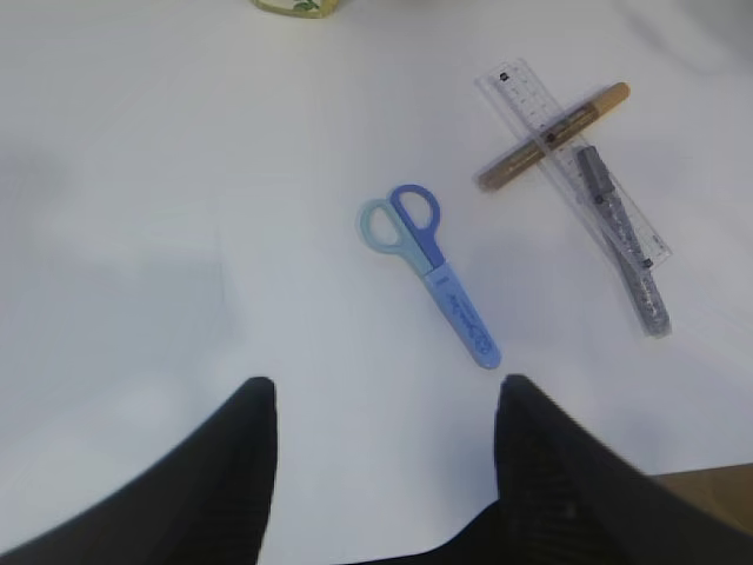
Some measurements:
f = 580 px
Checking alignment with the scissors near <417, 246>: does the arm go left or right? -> right
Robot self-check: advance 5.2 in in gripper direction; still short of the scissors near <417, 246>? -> yes
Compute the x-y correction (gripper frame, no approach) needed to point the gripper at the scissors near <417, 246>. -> right by 0.8 in, down by 1.7 in
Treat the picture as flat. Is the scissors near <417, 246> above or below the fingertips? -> above
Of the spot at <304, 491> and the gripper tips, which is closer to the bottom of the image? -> the spot at <304, 491>
